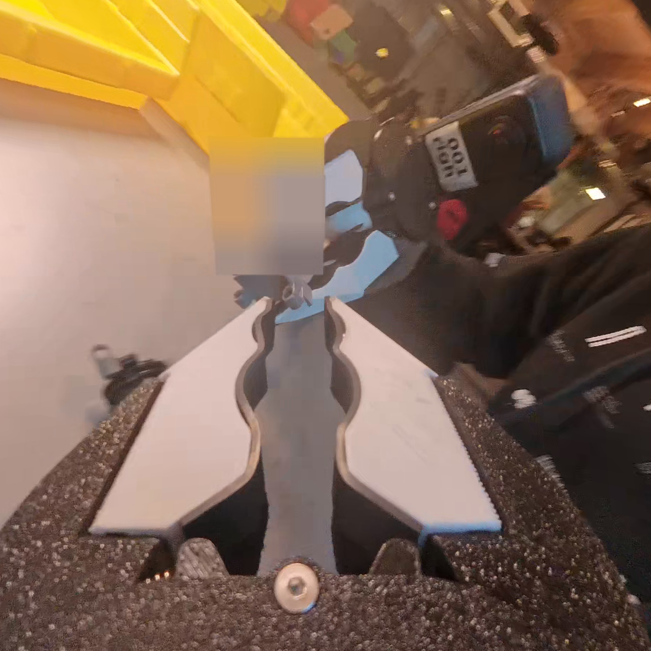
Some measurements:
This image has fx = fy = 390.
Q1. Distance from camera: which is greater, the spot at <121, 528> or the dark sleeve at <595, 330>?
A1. The dark sleeve at <595, 330>.

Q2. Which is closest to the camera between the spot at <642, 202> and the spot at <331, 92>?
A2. The spot at <331, 92>.

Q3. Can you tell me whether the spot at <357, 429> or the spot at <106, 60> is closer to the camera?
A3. The spot at <357, 429>.

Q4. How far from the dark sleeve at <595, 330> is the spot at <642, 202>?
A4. 5940 mm.

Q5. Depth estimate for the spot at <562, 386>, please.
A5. 291 mm.

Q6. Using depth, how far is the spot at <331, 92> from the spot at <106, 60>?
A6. 1066 mm.

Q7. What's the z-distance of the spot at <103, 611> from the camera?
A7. 47 mm.

